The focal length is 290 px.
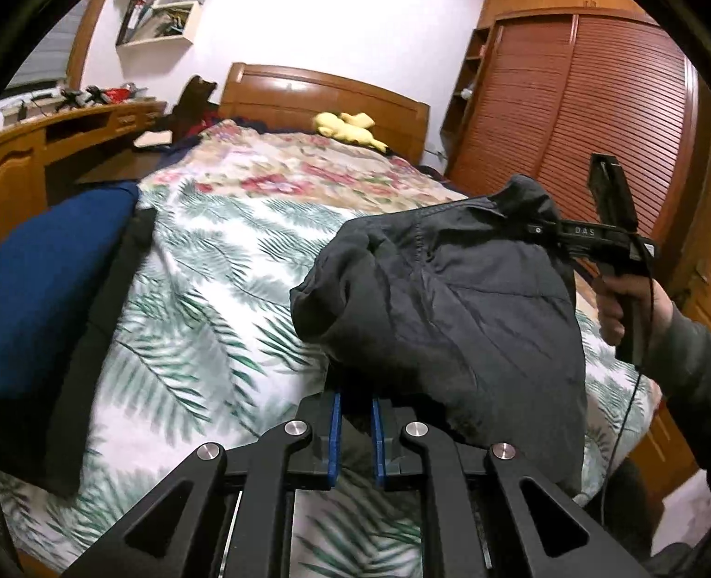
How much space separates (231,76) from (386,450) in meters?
2.071

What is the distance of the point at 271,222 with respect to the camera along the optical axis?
511 mm

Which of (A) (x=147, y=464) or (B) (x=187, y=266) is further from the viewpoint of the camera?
(B) (x=187, y=266)

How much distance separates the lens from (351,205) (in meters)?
0.734

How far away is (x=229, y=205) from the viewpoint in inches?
21.11

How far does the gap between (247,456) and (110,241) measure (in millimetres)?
265

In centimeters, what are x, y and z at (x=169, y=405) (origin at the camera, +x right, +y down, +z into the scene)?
(-13.3, 8.2, 16.5)

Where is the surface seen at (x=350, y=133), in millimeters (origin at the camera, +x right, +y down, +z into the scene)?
(-32, -944, 1597)

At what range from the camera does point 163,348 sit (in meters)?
0.203

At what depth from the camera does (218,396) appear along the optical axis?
180 mm

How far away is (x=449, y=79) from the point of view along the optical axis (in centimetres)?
153.1

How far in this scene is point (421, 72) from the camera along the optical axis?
1.510 metres

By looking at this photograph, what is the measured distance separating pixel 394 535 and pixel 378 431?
4.98 inches

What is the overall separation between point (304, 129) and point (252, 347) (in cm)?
176.0

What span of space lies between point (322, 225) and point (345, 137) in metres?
1.318

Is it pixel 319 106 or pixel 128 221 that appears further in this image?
pixel 319 106

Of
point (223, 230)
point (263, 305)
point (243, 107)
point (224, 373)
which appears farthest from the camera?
point (243, 107)

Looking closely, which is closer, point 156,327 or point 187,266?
point 156,327

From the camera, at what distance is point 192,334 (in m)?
0.218

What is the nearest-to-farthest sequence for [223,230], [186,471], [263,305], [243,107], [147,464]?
[186,471], [147,464], [263,305], [223,230], [243,107]

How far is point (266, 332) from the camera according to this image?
266 mm

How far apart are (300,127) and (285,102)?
201mm

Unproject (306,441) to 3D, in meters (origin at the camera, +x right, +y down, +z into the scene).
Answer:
(-0.014, 0.042, 0.073)
